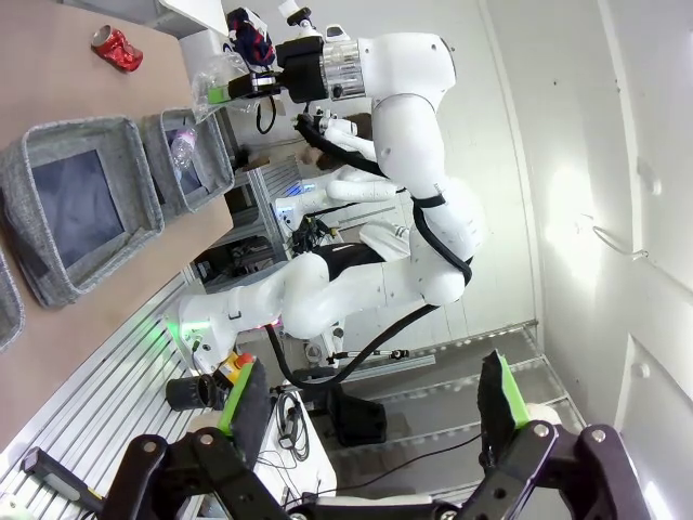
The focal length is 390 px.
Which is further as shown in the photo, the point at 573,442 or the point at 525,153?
the point at 525,153

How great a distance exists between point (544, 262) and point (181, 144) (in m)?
3.43

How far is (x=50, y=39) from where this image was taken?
0.44 metres

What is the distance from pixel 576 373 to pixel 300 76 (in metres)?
3.39

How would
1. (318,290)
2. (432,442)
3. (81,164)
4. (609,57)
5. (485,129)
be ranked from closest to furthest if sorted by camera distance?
(81,164) < (318,290) < (609,57) < (432,442) < (485,129)

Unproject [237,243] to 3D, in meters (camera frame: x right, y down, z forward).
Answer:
(-0.822, -0.165, 2.784)

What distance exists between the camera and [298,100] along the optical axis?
50.9cm

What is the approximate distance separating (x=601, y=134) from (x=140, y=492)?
2.48 meters

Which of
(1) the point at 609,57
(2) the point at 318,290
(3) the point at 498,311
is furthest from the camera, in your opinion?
(3) the point at 498,311

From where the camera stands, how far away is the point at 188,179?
0.88 metres

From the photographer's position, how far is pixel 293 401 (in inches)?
50.97

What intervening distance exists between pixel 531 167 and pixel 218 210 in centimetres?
303.2

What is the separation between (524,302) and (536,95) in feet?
7.17

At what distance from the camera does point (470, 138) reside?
3.37m

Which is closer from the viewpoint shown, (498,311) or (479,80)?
(479,80)

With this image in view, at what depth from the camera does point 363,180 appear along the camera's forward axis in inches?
82.07

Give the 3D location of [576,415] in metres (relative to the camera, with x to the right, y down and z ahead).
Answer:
(1.915, 1.266, 2.766)

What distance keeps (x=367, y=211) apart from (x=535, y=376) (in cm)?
219.6

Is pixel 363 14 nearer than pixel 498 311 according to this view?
Yes

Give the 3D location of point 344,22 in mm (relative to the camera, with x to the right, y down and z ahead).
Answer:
(-49, -2175, 3041)

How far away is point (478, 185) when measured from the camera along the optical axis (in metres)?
3.51

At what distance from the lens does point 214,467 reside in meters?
0.09

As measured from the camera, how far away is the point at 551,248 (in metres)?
3.15
